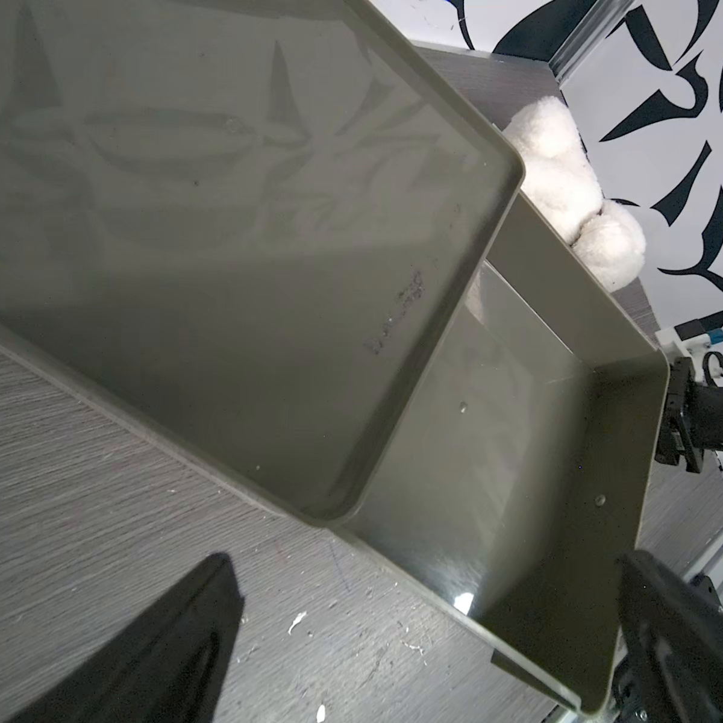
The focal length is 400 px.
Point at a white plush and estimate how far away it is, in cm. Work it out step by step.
Position in the image: (561, 184)
Endpoints: (521, 110), (627, 283)
Size in the image = √((627 − 521)² + (283 − 110)²) = 203 px
True size ≈ 22.0 cm
Distance = focal length × true size / size in the image = 400 × 22.0 / 203 = 43.3 cm
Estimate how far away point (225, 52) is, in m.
0.160
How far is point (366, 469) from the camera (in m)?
0.138
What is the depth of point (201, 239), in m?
0.138
